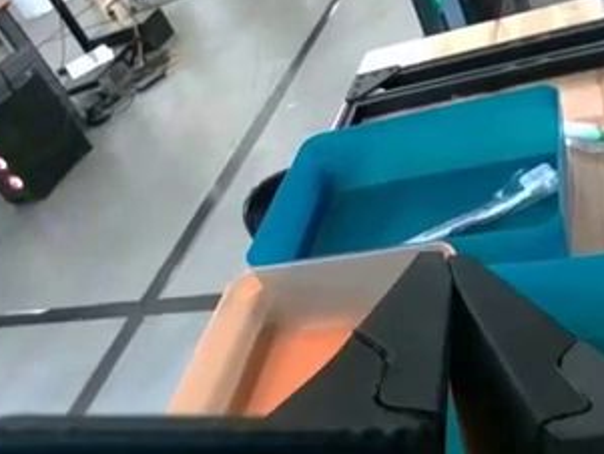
Input: does the camera sit more than 600 cm from pixel (x=231, y=181)
Output: no
Input: Please report the distance between the lens and pixel (x=358, y=161).
Output: about 66 cm
Input: Is pixel (x=430, y=298) at less than 6 cm from the camera?
Output: no
Input: Identify the one closer to the camera: pixel (x=171, y=358) or pixel (x=121, y=19).
Output: pixel (x=171, y=358)
Input: Who's closer to the camera, pixel (x=217, y=288) or pixel (x=157, y=195)?
Output: pixel (x=217, y=288)
